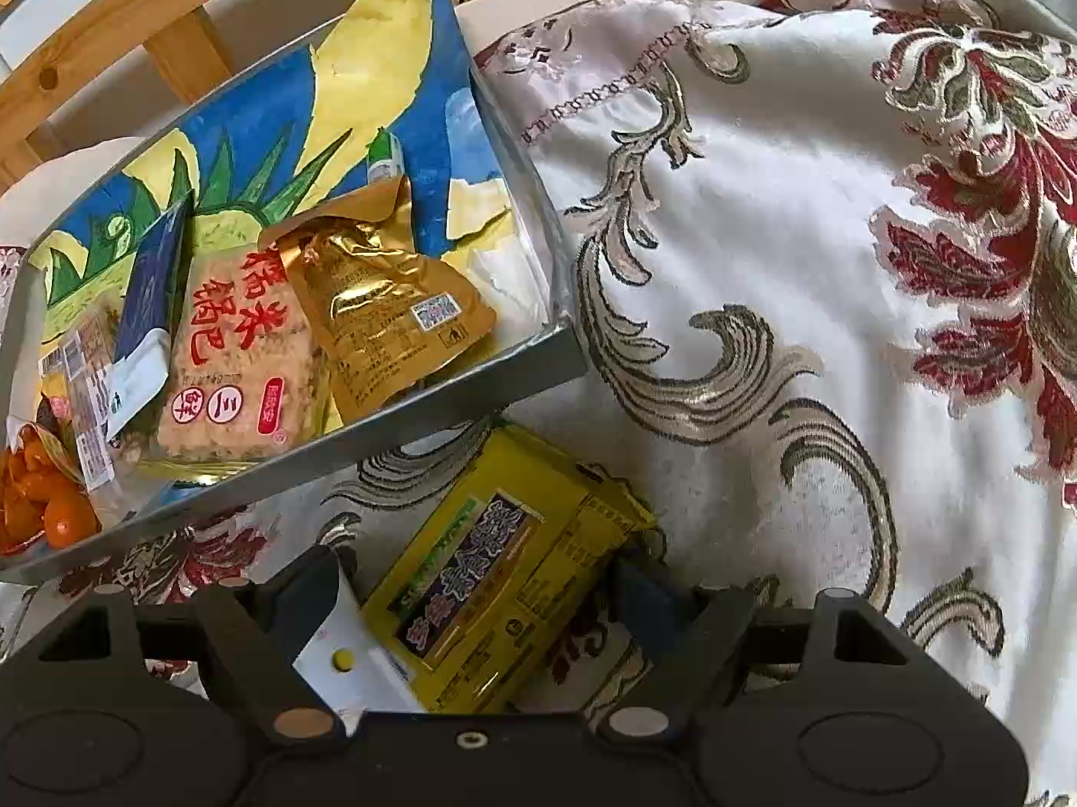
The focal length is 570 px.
**Would moving the yellow snack pack at (505, 567) rightward in the camera view bring it horizontally closer to the blue pack at (146, 300)?**
No.

**Suppose the rice cracker pack at (237, 353) and a cup placed at the exact middle of the image trade positions. Which way does the rice cracker pack at (237, 353) travel, right or left?**
Right.

**If this photo were flipped top to bottom, would the yellow snack pack at (505, 567) appear to the left or right of the rice cracker pack at (237, 353)?**
Right.

**From the camera's viewpoint, should the blue pack at (146, 300) be moved left or right to close the sideways gap to the gold pouch at (383, 308)?**
Right.

